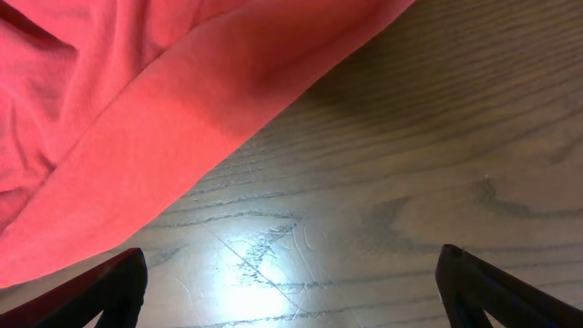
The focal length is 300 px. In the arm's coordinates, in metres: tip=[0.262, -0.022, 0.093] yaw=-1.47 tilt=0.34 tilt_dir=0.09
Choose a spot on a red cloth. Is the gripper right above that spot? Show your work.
Red cloth: pixel (144, 82)
Spot straight below the gripper: (288, 200)
Error right in the picture ≈ -0.093 m
Error up in the picture ≈ 0.078 m
Picture right, in the arm's axes = (cos(yaw), sin(yaw)) = (cos(-1.47), sin(-1.47)) = (0.101, -0.995)
Picture up, in the arm's axes = (-sin(yaw), cos(yaw)) = (0.995, 0.101)
Move = error right * picture right + error up * picture up = -0.093 * (0.101, -0.995) + 0.078 * (0.995, 0.101) = (0.068, 0.100) m
New position = tip + move = (0.262, -0.022) + (0.068, 0.100) = (0.330, 0.078) m
Distance to move = sqrt(0.068^2 + 0.100^2) = 0.121 m
Lined up (within 0.02 m)? 0.121 >= 0.02, so no
